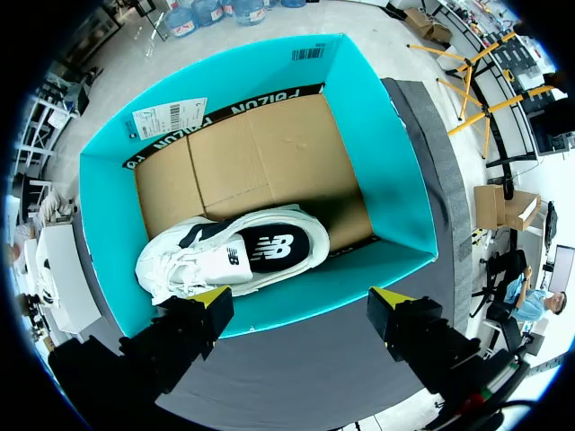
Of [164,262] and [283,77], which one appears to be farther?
[283,77]

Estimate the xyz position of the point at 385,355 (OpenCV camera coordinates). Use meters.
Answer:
(0.204, 0.322, 0.335)

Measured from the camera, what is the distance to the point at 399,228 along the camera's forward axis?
223 mm

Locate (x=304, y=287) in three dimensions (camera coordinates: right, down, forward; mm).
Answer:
(3, 73, 199)

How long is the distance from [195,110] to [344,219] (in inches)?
11.41

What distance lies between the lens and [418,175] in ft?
0.511

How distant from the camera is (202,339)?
2.56 inches

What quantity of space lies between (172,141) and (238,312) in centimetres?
30.1

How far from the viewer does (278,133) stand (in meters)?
0.284

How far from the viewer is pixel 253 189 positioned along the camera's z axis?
0.941 ft

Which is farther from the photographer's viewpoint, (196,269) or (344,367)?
(344,367)

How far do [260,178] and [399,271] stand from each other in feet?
0.767

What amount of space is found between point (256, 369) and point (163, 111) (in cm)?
49.7

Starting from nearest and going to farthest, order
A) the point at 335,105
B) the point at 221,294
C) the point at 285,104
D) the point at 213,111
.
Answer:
the point at 221,294, the point at 213,111, the point at 335,105, the point at 285,104

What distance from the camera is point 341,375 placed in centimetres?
32.8

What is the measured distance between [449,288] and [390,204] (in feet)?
1.113

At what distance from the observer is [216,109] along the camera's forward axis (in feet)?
0.769

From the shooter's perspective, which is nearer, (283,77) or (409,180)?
(409,180)

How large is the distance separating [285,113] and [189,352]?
0.330 m

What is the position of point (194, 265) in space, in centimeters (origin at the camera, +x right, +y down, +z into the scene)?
(-11.7, 4.9, 18.1)

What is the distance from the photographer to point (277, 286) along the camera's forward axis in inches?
8.76

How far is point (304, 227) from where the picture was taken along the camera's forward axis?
0.187 m

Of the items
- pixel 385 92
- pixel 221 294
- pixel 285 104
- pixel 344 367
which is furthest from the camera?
pixel 344 367
